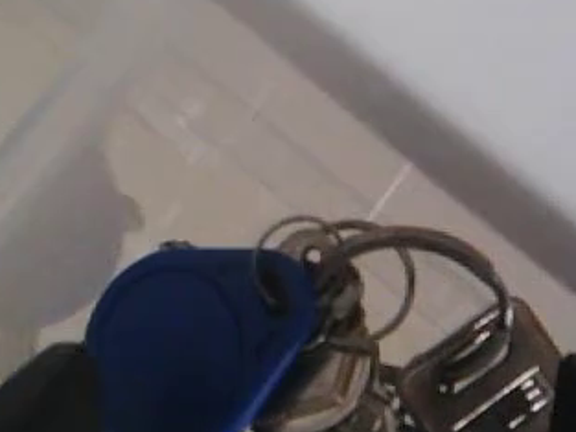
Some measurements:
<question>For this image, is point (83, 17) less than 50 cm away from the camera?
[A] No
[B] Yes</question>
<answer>B</answer>
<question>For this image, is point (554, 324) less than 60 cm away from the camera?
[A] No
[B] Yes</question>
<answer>B</answer>
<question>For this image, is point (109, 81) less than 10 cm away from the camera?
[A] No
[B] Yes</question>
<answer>A</answer>
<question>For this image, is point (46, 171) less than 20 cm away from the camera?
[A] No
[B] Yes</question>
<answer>A</answer>
